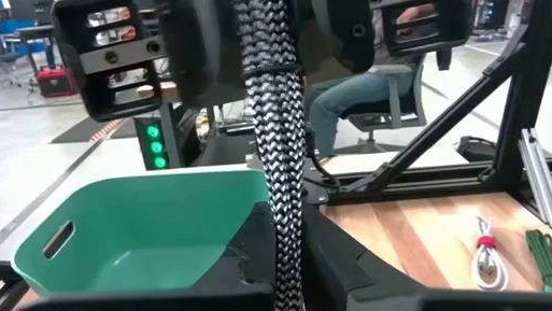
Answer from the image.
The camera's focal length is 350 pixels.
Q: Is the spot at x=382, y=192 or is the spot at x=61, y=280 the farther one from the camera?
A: The spot at x=382, y=192 lies farther out.
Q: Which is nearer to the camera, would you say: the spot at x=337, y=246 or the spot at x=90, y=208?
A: Going with the spot at x=337, y=246.
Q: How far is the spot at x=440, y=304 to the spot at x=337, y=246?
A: Estimated: 4.1cm.
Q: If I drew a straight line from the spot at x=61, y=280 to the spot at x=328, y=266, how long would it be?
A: About 43.3cm apart.
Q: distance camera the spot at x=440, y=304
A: It's 3.6cm away.
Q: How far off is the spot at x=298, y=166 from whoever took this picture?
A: 9.5cm from the camera.
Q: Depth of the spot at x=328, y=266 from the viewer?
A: Depth: 6.8cm.
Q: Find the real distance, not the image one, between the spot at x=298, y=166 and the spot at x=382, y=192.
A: They're about 52.9cm apart.
